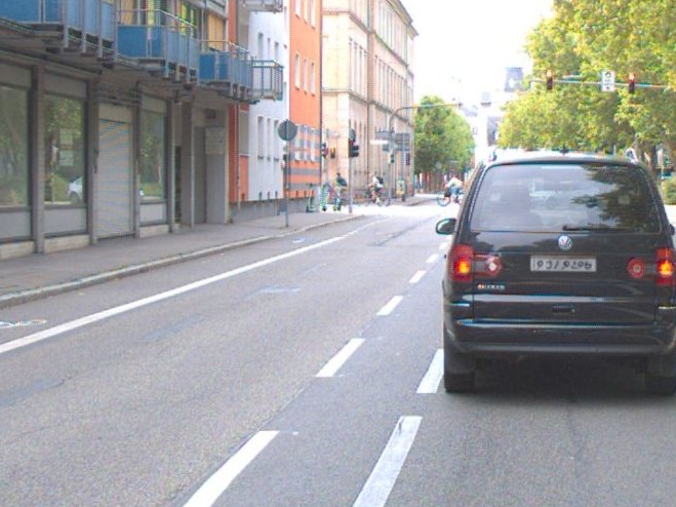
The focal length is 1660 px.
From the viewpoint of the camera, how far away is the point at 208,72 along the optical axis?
144ft

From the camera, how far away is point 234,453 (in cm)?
972

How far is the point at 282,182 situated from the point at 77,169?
2662cm

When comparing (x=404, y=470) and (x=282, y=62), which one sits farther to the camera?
(x=282, y=62)

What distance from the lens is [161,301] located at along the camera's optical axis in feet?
74.7

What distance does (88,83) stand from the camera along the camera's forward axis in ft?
118

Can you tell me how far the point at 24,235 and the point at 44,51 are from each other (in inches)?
127

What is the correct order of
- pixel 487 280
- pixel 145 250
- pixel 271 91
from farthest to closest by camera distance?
pixel 271 91
pixel 145 250
pixel 487 280

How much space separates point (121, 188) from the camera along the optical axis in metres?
38.8

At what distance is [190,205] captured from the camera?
46.7 meters

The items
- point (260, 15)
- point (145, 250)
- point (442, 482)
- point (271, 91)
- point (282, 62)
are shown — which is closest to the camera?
point (442, 482)

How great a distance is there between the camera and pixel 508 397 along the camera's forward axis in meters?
12.0

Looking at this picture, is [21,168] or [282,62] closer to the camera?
[21,168]

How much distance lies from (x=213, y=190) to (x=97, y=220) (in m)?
15.7

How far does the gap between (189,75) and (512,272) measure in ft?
92.4

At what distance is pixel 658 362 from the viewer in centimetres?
1172

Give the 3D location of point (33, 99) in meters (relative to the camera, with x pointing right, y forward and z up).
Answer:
(-5.66, 31.92, 2.77)

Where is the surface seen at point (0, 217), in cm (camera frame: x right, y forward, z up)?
(-586, 3008, 63)

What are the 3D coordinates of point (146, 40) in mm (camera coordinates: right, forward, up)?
(-4076, 36086, 4356)

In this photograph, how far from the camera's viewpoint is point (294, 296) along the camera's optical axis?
22852 mm

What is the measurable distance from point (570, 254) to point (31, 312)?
11.6m

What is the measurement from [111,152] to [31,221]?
20.2 feet

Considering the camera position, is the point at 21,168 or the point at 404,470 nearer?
the point at 404,470
